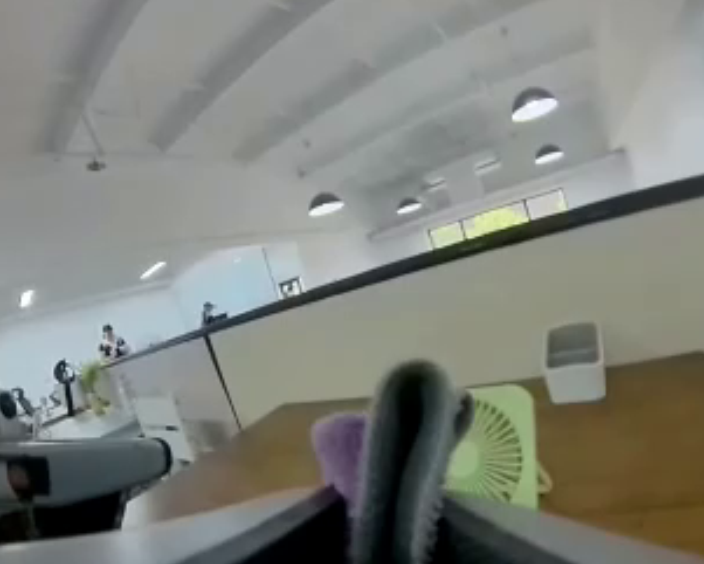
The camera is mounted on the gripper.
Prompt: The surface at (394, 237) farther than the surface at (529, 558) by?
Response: 6.03m

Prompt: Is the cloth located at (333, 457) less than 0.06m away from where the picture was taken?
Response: nope

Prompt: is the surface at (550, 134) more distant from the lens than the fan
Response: yep

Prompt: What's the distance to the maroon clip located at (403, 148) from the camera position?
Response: maroon clip not visible

